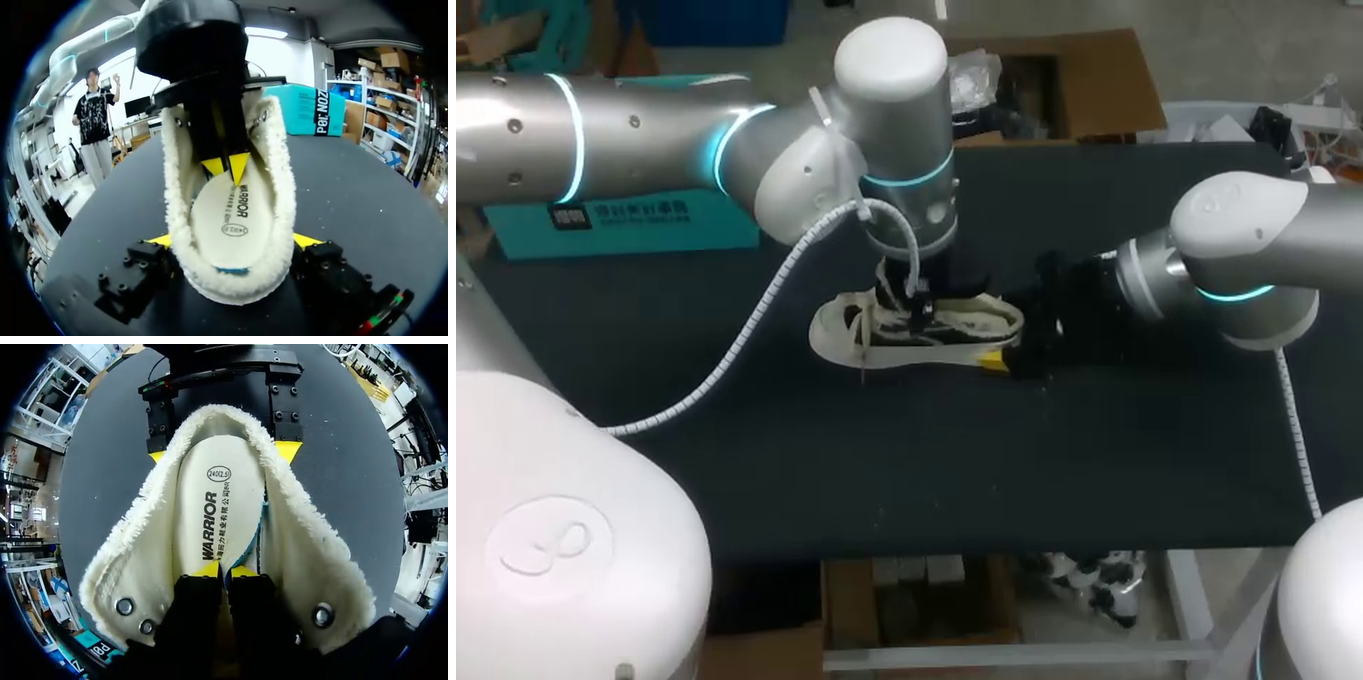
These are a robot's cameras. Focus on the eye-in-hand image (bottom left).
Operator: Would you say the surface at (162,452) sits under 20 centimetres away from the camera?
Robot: Yes.
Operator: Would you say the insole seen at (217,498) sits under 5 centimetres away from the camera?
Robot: No.
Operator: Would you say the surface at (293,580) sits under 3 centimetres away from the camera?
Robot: No.
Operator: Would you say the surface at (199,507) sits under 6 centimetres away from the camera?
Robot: No.
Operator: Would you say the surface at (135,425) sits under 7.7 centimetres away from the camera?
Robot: No.
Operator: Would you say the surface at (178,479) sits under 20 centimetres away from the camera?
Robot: Yes.
